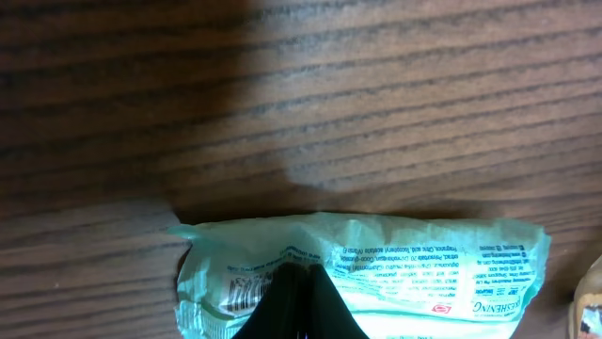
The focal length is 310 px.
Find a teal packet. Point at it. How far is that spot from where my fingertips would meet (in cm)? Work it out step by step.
Where the fingertips would meet: at (298, 278), depth ~ 9.5 cm
Teal packet: at (437, 279), depth ~ 9.6 cm
Ahead = object depth - fingertip depth = 9.6 - 9.5 = 0.1 cm
Right of the fingertips ~ 4.4 cm
Down from the fingertips ~ 0.1 cm
Straight-line distance = sqrt(ahead**2 + right**2 + down**2) = sqrt(0.1**2 + 4.4**2 + 0.1**2) = 4.4 cm
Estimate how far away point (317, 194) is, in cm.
9.5
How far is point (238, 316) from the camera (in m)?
0.093
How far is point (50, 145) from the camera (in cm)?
6.8
